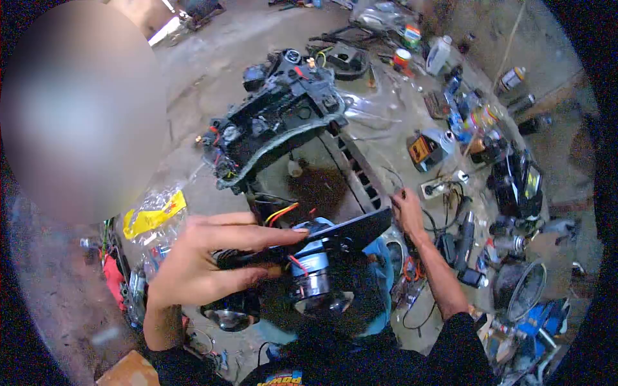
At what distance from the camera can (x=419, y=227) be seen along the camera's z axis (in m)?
0.504

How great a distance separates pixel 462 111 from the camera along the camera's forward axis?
1.943 ft

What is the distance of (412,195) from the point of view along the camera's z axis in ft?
1.823

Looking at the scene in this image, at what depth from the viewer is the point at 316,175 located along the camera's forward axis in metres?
0.384

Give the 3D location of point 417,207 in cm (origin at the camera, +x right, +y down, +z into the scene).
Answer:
(33.3, 4.1, 54.1)

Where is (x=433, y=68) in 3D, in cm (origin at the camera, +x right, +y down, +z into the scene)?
(60.4, -60.9, 67.1)

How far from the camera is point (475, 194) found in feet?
2.008

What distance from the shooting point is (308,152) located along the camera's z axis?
1.303 ft

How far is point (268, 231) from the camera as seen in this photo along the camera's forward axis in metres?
0.160

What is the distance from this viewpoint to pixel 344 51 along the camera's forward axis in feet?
2.093

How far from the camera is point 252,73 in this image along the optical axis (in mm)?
738

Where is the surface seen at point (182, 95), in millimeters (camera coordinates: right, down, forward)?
(-690, -541, 816)
